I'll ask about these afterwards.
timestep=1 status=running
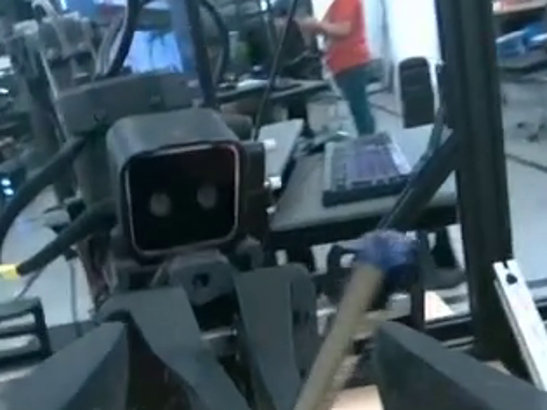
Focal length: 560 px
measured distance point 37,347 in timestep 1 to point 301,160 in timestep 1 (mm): 1155
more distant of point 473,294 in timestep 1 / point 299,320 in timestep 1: point 473,294 in timestep 1
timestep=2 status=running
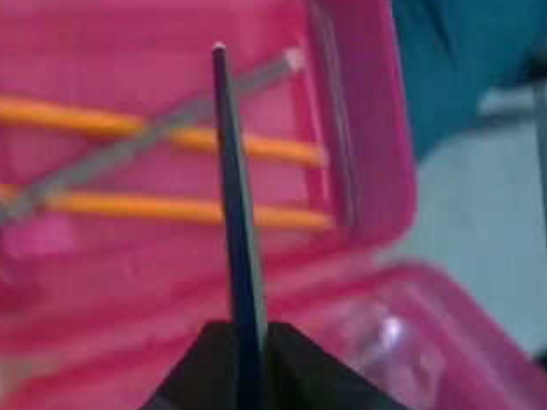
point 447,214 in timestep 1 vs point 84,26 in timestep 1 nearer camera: point 84,26 in timestep 1
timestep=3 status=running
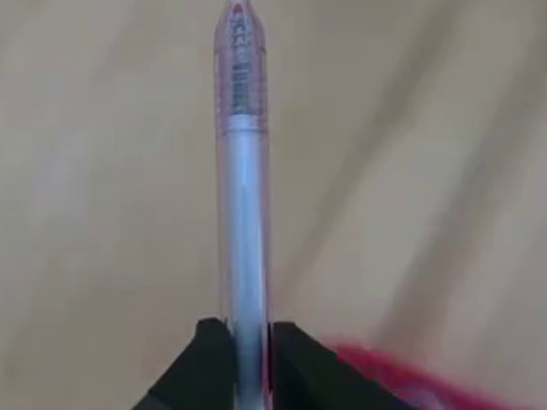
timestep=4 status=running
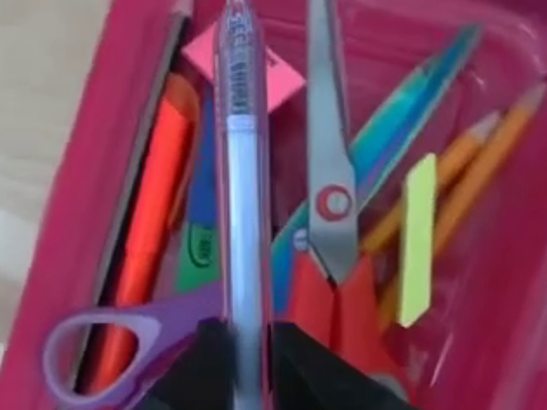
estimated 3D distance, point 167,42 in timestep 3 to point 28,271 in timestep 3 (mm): 105
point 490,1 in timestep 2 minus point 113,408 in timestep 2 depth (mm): 469
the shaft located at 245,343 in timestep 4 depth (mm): 103
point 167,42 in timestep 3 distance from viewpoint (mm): 226
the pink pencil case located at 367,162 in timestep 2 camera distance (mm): 293
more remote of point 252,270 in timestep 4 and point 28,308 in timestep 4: point 28,308 in timestep 4
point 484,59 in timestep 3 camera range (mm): 271
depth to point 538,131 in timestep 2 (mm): 1948
